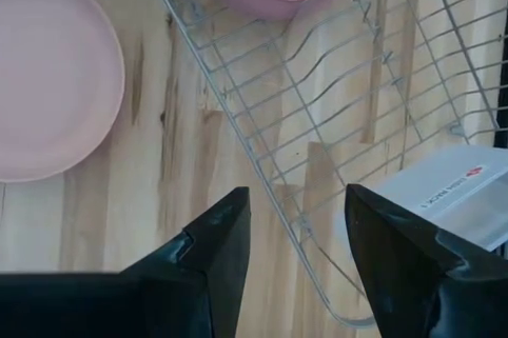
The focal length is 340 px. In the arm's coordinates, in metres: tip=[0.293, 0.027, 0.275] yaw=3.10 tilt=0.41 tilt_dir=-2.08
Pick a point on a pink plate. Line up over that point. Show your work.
Pink plate: at (25, 73)
Going straight down, the gripper lands at: (223, 164)
Gap right in the picture ≈ -0.197 m
Gap up in the picture ≈ 0.091 m
Picture right, in the arm's axes = (cos(yaw), sin(yaw)) = (cos(3.10), sin(3.10)) = (-0.999, 0.042)
Picture up, in the arm's axes = (-sin(yaw), cos(yaw)) = (-0.042, -0.999)
Move = gap right × picture right + gap up × picture up = -0.197 × (-0.999, 0.042) + 0.091 × (-0.042, -0.999) = (0.193, -0.099) m
Target = tip + move = (0.293, 0.027) + (0.193, -0.099) = (0.486, -0.072) m
Length of the move = √(0.193² + (-0.099)²) = 0.217 m
Already lined up (within 0.02 m)? 0.217 ≥ 0.02, so no
